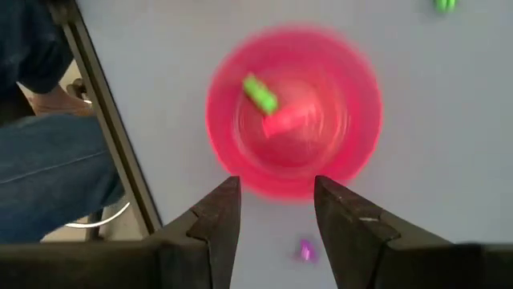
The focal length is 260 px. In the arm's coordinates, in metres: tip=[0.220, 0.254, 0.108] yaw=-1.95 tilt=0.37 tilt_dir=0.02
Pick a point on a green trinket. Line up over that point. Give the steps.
Green trinket: at (260, 93)
Where the gripper would land: (287, 163)
Error right in the picture ~ -0.022 m
Error up in the picture ~ 0.055 m
Picture right, in the arm's axes = (cos(yaw), sin(yaw)) = (cos(-1.95), sin(-1.95)) = (-0.370, -0.929)
Picture up, in the arm's axes = (-sin(yaw), cos(yaw)) = (0.929, -0.370)
Move = error right * picture right + error up * picture up = -0.022 * (-0.370, -0.929) + 0.055 * (0.929, -0.370) = (0.059, 0.000) m
Target = tip + move = (0.220, 0.254) + (0.059, 0.000) = (0.279, 0.254) m
Length of the move = sqrt(0.059**2 + 0.000**2) = 0.059 m
Lined up to begin with (within 0.02 m)? 0.059 >= 0.02, so no
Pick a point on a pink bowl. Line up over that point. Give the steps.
Pink bowl: at (292, 112)
Where the gripper would land: (287, 163)
Error right in the picture ~ 0.004 m
Error up in the picture ~ 0.041 m
Picture right, in the arm's axes = (cos(yaw), sin(yaw)) = (cos(-1.95), sin(-1.95)) = (-0.370, -0.929)
Picture up, in the arm's axes = (-sin(yaw), cos(yaw)) = (0.929, -0.370)
Move = error right * picture right + error up * picture up = 0.004 * (-0.370, -0.929) + 0.041 * (0.929, -0.370) = (0.037, -0.019) m
Target = tip + move = (0.220, 0.254) + (0.037, -0.019) = (0.257, 0.235) m
Length of the move = sqrt(0.037**2 + (-0.019)**2) = 0.042 m
Lined up to begin with (within 0.02 m)? 0.042 >= 0.02, so no
